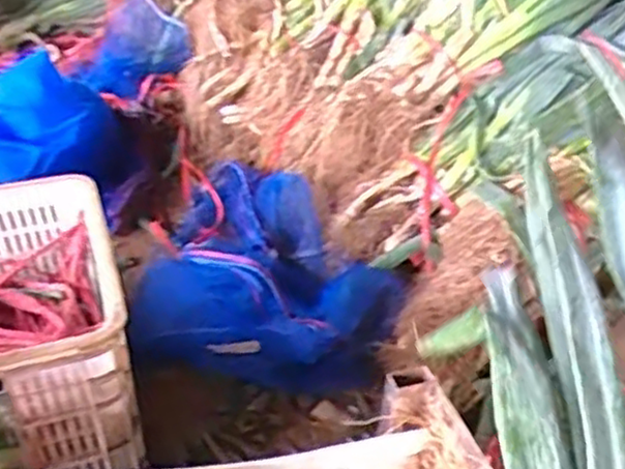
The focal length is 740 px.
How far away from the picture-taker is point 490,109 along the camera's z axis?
4.197ft

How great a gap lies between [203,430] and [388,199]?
481 millimetres

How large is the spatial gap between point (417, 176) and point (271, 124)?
33.5 cm

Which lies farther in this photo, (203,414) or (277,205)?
(277,205)

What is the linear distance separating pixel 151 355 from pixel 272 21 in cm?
72.1

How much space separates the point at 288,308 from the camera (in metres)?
1.170

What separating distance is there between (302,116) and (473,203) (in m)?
0.392

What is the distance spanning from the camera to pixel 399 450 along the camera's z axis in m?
0.661

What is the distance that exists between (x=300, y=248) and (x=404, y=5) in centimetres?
54.6

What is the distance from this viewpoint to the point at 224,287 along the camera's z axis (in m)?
1.221

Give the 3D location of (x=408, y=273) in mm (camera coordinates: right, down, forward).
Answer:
(157, 65, 1198)

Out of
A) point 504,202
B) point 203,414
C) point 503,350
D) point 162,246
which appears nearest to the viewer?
point 503,350

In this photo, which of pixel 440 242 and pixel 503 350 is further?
pixel 440 242

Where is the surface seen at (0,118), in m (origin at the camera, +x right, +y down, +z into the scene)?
(-0.516, -0.192, 1.267)

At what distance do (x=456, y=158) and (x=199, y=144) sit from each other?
526 millimetres

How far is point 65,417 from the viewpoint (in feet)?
2.660

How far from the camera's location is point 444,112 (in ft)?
4.225

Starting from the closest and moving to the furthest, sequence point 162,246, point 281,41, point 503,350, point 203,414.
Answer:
point 503,350, point 203,414, point 162,246, point 281,41

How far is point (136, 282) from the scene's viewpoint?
1260mm

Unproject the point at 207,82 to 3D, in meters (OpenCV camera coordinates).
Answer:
(-0.201, -0.294, 1.446)

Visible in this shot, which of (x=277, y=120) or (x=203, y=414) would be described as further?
(x=277, y=120)

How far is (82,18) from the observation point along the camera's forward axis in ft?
5.579

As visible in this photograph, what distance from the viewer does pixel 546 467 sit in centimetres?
41.6
